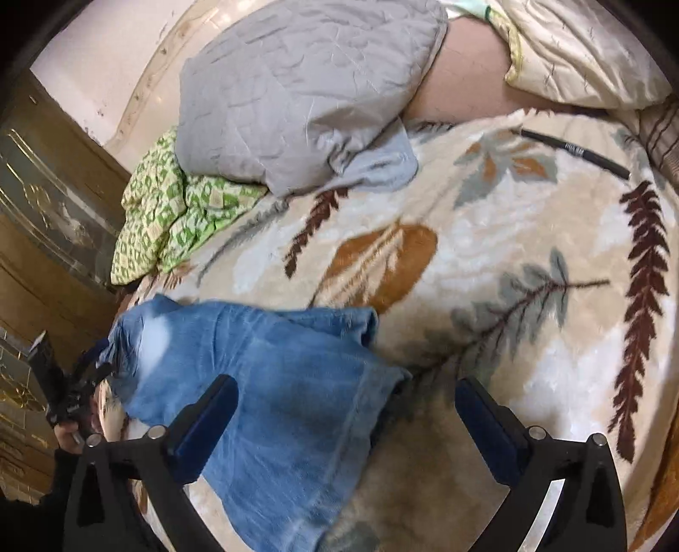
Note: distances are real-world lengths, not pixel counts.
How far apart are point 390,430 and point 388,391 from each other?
0.038 metres

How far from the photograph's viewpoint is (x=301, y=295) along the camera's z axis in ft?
0.844

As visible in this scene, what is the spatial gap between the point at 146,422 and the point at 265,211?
0.373m

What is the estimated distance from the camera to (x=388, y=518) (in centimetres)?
11.8

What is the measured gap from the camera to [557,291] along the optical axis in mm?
121

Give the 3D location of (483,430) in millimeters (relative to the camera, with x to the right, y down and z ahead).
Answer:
(50, 47, 75)

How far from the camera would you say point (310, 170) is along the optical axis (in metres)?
0.289

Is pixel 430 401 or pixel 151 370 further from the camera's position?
pixel 151 370

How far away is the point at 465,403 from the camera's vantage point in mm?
92

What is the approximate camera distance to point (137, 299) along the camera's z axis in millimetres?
596

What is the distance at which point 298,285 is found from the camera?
267 millimetres

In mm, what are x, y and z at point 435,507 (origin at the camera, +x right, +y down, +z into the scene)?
(53, 121, 109)

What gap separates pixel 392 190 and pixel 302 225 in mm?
120

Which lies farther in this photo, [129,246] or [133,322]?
[129,246]

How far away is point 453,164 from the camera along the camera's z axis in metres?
0.238

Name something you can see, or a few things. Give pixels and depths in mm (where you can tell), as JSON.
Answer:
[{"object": "wooden cabinet", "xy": [43, 212]}, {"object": "jeans", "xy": [263, 382], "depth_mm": 185}]

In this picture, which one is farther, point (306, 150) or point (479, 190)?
point (306, 150)
